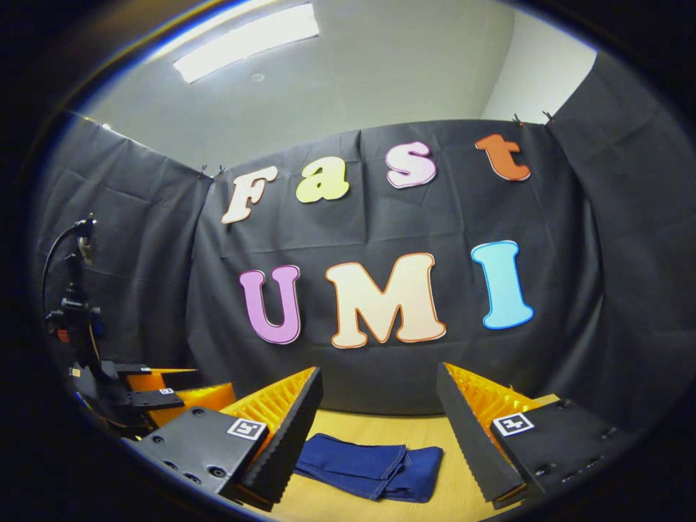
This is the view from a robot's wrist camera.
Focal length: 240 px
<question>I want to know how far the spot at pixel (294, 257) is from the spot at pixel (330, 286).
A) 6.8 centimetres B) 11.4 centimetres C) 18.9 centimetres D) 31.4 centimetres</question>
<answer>C) 18.9 centimetres</answer>
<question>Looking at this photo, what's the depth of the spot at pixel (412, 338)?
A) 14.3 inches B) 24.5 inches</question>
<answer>B) 24.5 inches</answer>
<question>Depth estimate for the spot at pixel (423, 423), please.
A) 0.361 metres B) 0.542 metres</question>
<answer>B) 0.542 metres</answer>
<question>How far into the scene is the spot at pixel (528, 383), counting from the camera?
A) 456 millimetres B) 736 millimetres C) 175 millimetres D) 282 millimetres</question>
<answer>A) 456 millimetres</answer>
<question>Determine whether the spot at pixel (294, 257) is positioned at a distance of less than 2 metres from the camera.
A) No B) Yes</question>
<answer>B) Yes</answer>
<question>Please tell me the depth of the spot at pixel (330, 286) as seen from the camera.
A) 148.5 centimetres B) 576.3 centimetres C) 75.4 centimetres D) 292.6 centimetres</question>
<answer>C) 75.4 centimetres</answer>
